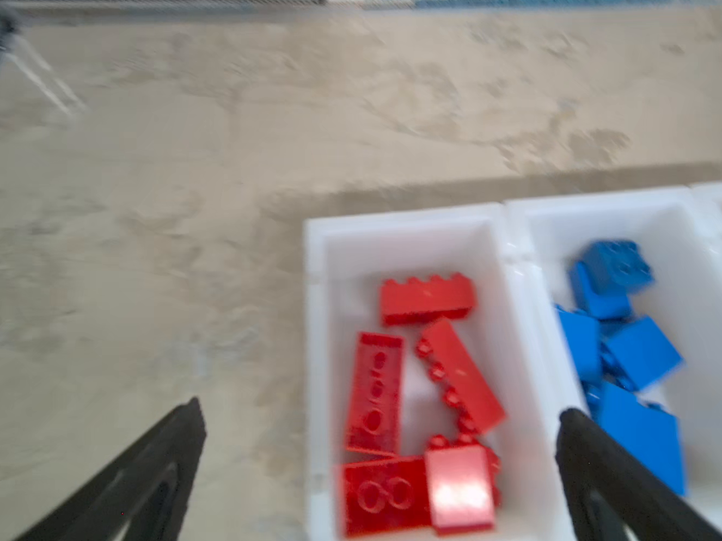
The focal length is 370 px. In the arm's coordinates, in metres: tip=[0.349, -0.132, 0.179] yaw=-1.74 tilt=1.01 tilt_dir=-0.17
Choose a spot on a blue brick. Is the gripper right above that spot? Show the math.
Blue brick: at (639, 355)
Where the gripper would land: (374, 447)
Error right in the picture ≈ 0.168 m
Error up in the picture ≈ 0.046 m
Picture right, in the arm's axes = (cos(yaw), sin(yaw)) = (cos(-1.74), sin(-1.74)) = (-0.168, -0.986)
Picture up, in the arm's axes = (-sin(yaw), cos(yaw)) = (0.986, -0.168)
Move = error right × picture right + error up × picture up = 0.168 × (-0.168, -0.986) + 0.046 × (0.986, -0.168) = (0.017, -0.173) m
New position = tip + move = (0.349, -0.132) + (0.017, -0.173) = (0.366, -0.305) m
Length of the move = √(0.017² + (-0.173)²) = 0.174 m
Lined up (within 0.02 m)? 0.174 ≥ 0.02, so no
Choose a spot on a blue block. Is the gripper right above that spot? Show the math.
Blue block: at (617, 269)
Where the gripper would land: (374, 447)
Error right in the picture ≈ 0.164 m
Error up in the picture ≈ 0.097 m
Picture right, in the arm's axes = (cos(yaw), sin(yaw)) = (cos(-1.74), sin(-1.74)) = (-0.168, -0.986)
Picture up, in the arm's axes = (-sin(yaw), cos(yaw)) = (0.986, -0.168)
Move = error right × picture right + error up × picture up = 0.164 × (-0.168, -0.986) + 0.097 × (0.986, -0.168) = (0.068, -0.178) m
New position = tip + move = (0.349, -0.132) + (0.068, -0.178) = (0.417, -0.310) m
Length of the move = √(0.068² + (-0.178)²) = 0.191 m
Lined up (within 0.02 m)? 0.191 ≥ 0.02, so no
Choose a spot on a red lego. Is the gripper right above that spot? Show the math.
Red lego: at (417, 301)
Where the gripper would land: (374, 447)
Error right in the picture ≈ 0.028 m
Error up in the picture ≈ 0.078 m
Picture right, in the arm's axes = (cos(yaw), sin(yaw)) = (cos(-1.74), sin(-1.74)) = (-0.168, -0.986)
Picture up, in the arm's axes = (-sin(yaw), cos(yaw)) = (0.986, -0.168)
Move = error right × picture right + error up × picture up = 0.028 × (-0.168, -0.986) + 0.078 × (0.986, -0.168) = (0.072, -0.041) m
New position = tip + move = (0.349, -0.132) + (0.072, -0.041) = (0.421, -0.173) m
Length of the move = √(0.072² + (-0.041)²) = 0.083 m
Lined up (within 0.02 m)? 0.083 ≥ 0.02, so no
